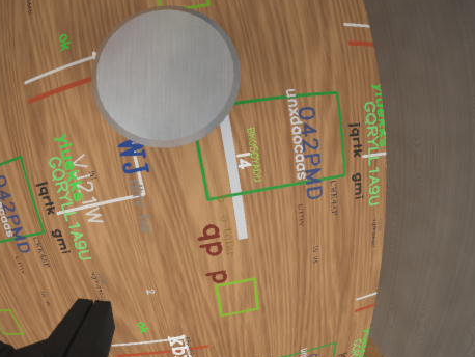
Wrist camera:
Q: What is the Euclidean distance from the gripper fingertips to the can?
A: approximately 10.7cm
Q: My fingers need to get to pixel (90,53). Left or right, up or down, forward or back, by how much each?
A: left 5.8cm, up 13.5cm, forward 16.1cm
Q: left or right of the jaws: pixel (230,113)
A: right
Q: Find: distance between gripper tips and pixel (112,33).
A: approximately 12.6cm
Q: Determine if the end effector, advanced 12cm along its pointing direction, would still be short of pixel (230,113). True or false?
A: true
